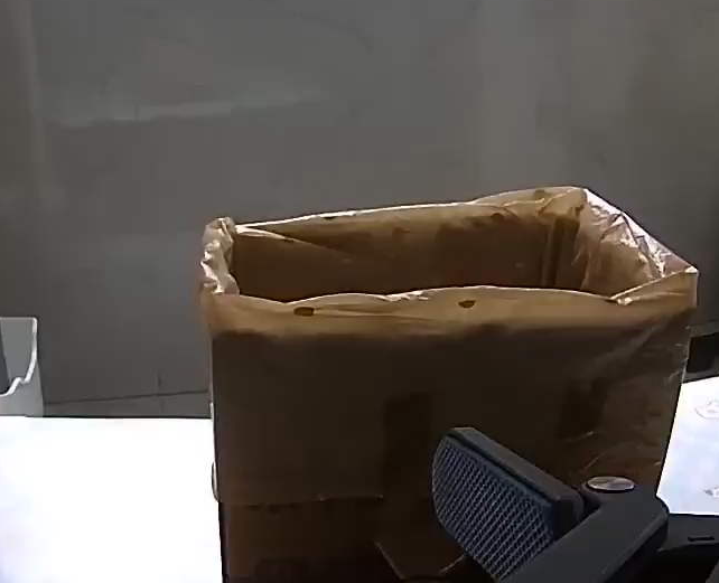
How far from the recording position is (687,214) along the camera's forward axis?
6.907ft

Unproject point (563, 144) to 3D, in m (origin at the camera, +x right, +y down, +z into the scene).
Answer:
(0.496, -0.336, 1.942)

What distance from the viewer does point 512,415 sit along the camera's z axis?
499 millimetres

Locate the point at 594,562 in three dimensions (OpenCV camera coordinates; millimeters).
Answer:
(27, 30, 88)

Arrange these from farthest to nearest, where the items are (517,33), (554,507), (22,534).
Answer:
(517,33) > (22,534) > (554,507)

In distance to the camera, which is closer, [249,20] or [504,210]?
[504,210]

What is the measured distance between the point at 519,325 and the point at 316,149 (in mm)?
1358

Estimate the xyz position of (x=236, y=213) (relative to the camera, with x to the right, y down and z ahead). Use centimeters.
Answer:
(-26.2, -16.8, 178.5)

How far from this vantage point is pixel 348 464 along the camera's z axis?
1.634 ft

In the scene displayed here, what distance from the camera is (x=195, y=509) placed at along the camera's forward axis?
2.151ft

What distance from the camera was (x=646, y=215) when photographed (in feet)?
6.803

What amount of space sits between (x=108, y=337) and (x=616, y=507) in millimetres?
1814

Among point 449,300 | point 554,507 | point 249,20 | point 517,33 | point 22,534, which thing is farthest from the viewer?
point 517,33

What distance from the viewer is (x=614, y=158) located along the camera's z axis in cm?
199.1

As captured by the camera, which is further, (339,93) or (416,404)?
(339,93)

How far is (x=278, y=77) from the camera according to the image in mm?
1705

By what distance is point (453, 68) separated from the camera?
5.912 feet

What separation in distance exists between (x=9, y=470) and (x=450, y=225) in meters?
0.437

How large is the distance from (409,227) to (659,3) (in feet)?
5.112

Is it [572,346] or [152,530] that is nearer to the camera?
[572,346]

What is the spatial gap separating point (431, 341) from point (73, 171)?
137.1cm

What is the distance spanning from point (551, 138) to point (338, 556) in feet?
5.144

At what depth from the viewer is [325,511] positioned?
1.675 ft
